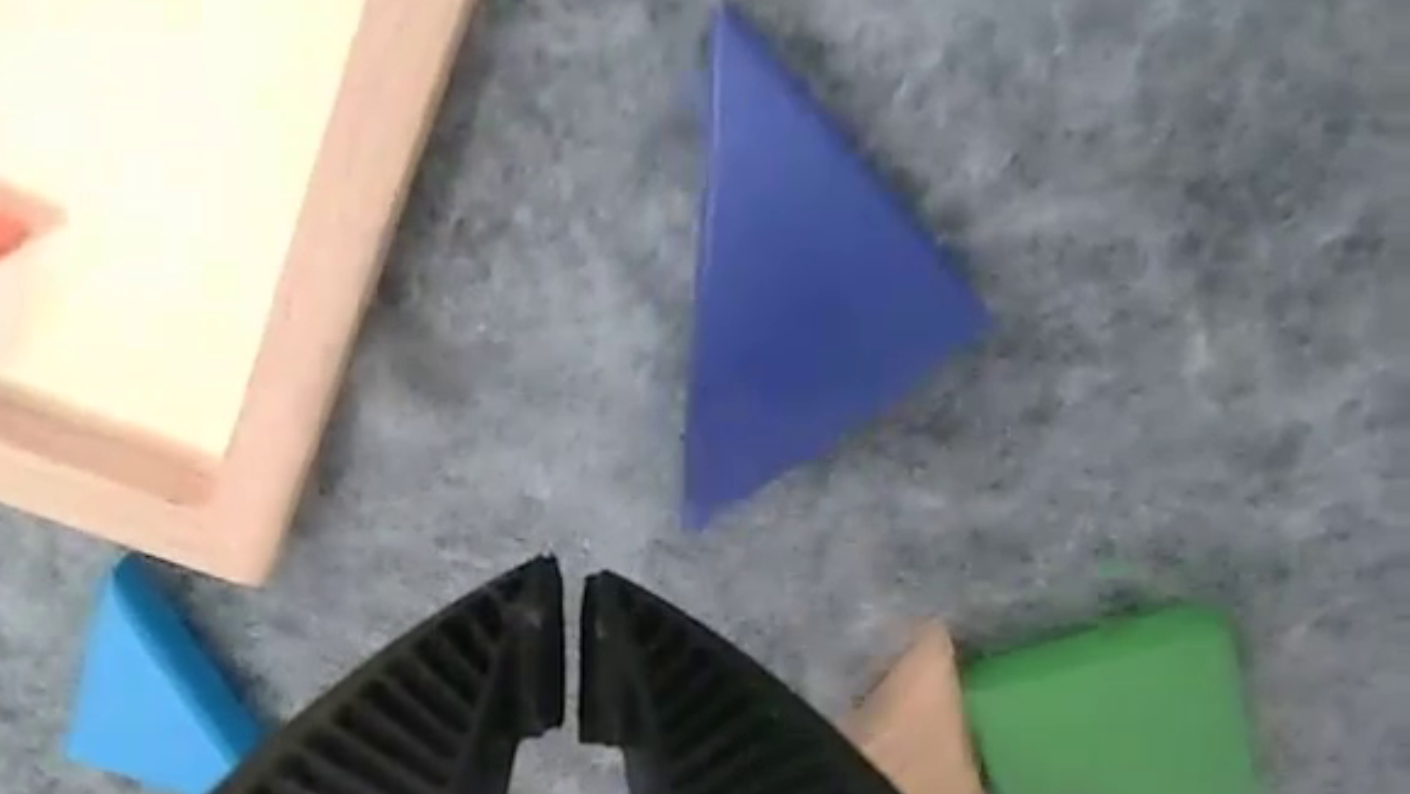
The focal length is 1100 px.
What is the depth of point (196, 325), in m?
0.141
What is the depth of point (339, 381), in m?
0.140
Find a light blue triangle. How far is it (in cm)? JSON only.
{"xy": [152, 690], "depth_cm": 15.9}
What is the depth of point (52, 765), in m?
0.177
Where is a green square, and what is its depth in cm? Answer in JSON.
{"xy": [1116, 727], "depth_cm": 15.7}
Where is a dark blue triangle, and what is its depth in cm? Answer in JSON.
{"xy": [807, 303], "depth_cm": 13.2}
